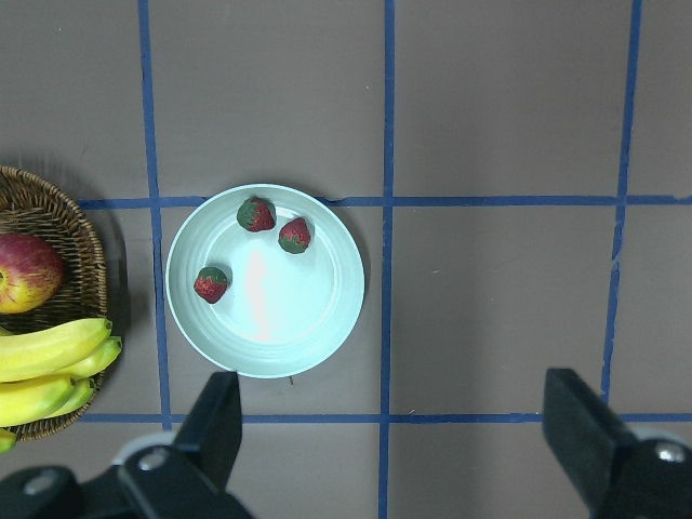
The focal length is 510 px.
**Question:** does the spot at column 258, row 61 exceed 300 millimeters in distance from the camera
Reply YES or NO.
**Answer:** YES

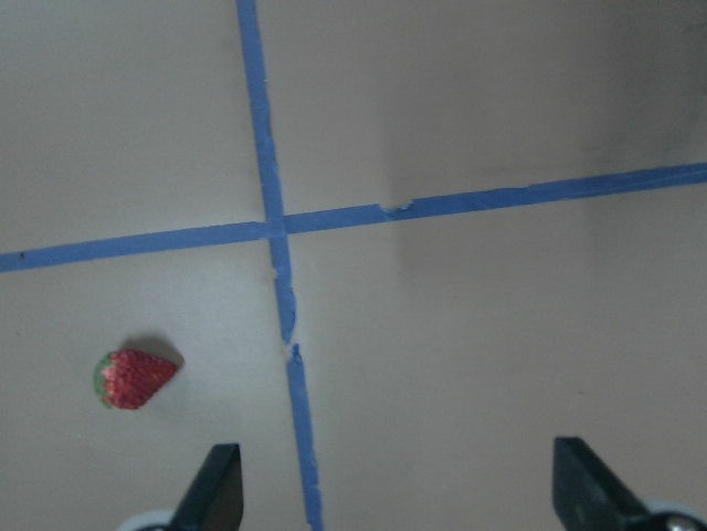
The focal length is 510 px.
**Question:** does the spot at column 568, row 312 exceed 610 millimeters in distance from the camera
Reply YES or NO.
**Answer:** NO

